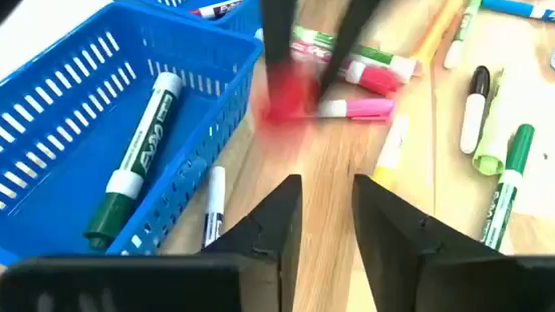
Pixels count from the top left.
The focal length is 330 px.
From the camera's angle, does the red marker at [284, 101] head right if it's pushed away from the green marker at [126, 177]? Yes.
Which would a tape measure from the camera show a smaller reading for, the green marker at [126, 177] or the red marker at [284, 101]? The red marker.
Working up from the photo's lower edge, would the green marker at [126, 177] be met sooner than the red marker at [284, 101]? Yes.
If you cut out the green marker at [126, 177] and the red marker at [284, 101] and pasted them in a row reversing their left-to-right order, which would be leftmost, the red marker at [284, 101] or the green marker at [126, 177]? The red marker.
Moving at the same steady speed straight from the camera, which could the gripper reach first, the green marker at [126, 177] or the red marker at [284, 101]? The red marker.
